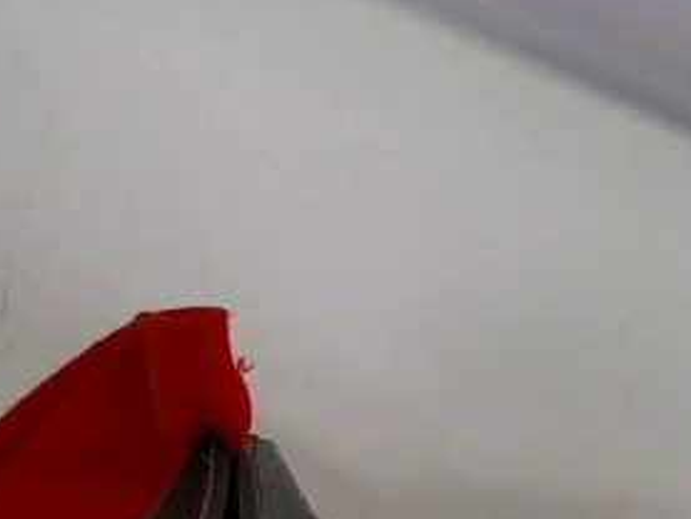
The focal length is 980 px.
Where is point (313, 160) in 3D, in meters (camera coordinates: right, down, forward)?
(-0.018, -0.051, 0.525)

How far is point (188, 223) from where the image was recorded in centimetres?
47.9

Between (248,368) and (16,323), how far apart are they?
0.362 feet

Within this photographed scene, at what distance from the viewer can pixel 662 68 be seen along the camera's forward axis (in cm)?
60.0

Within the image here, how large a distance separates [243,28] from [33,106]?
12.7 centimetres

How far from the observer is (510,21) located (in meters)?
0.579

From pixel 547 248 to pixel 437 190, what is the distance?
75 millimetres

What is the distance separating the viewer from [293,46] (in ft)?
1.786

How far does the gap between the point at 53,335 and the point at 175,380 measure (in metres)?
0.312

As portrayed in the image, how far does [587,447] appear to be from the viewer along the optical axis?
1.785ft

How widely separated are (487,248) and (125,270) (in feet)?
0.687

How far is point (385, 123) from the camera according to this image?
55.6cm

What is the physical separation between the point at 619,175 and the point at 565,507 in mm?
214

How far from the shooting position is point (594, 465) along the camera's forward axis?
54.3 cm

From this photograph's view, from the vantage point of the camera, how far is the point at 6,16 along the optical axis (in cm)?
47.3

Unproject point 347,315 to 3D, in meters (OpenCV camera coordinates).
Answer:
(0.000, 0.029, 0.503)

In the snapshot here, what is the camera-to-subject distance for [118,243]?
0.458 meters

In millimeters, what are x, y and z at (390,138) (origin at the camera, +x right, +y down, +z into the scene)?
(23, -66, 553)
